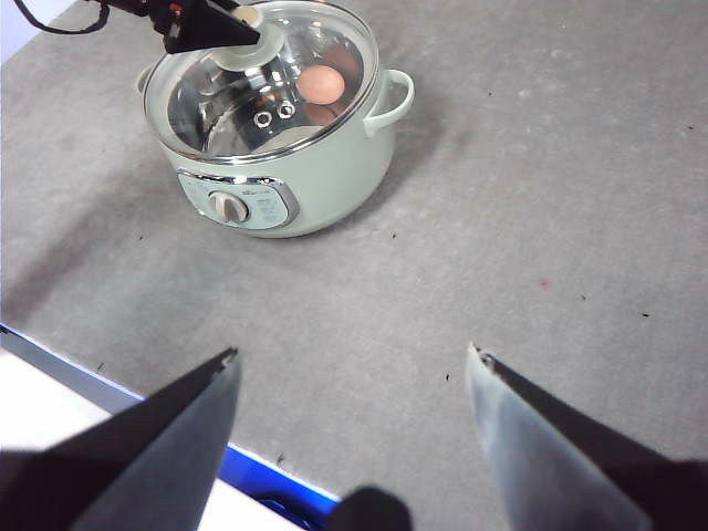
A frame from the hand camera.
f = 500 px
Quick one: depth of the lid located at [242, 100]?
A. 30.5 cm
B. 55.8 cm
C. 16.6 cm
B.
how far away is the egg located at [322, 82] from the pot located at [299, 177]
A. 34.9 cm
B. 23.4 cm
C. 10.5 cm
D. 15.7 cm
D.
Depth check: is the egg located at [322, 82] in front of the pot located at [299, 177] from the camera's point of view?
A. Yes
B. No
B.
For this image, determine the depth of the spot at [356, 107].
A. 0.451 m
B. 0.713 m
A.
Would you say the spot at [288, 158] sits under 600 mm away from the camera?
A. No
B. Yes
B.
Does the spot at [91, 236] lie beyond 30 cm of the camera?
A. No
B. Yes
B.
